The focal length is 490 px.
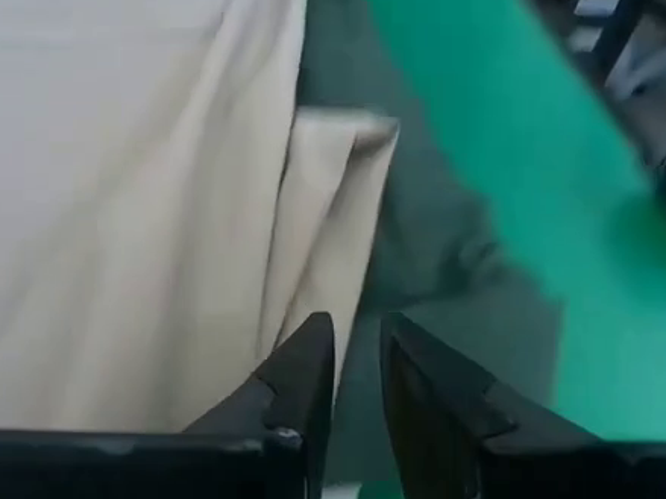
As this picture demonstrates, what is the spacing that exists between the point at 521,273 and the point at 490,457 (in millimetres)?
164

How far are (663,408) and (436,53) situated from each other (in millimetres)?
241

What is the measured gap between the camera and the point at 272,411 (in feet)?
0.203

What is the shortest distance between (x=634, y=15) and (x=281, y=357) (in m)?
0.681

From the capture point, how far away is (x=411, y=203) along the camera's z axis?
0.713ft

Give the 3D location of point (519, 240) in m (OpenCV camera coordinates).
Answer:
(0.081, -0.004, 0.222)

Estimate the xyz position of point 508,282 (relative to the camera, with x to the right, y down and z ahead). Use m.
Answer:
(0.070, 0.013, 0.203)

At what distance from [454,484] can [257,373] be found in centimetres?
3.1

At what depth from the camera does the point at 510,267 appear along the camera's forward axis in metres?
0.209

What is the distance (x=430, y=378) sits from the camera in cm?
7.4

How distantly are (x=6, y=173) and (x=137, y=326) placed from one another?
88mm

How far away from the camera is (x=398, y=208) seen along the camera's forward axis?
213 millimetres

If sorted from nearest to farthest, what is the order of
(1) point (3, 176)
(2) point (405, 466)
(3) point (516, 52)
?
(2) point (405, 466), (1) point (3, 176), (3) point (516, 52)

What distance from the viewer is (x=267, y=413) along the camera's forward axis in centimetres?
6.1

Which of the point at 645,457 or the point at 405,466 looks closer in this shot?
the point at 645,457

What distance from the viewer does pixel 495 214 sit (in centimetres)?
23.1

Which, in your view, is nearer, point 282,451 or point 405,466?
point 282,451

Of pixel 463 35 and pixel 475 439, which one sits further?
pixel 463 35

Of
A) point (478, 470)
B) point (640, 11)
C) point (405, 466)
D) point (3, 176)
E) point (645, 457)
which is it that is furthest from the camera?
point (640, 11)

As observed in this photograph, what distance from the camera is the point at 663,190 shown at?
24.7 centimetres

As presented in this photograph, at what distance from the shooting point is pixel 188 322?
15.4 cm

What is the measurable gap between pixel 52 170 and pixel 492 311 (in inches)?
7.00

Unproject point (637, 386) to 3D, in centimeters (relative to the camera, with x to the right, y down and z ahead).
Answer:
(10.7, 4.8, 18.1)
